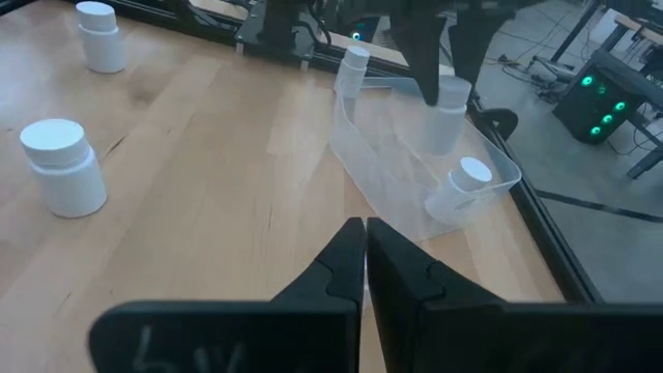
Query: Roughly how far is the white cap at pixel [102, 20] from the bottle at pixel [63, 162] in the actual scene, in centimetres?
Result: 22.7 centimetres.
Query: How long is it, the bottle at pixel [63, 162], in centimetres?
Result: 7.5 centimetres.
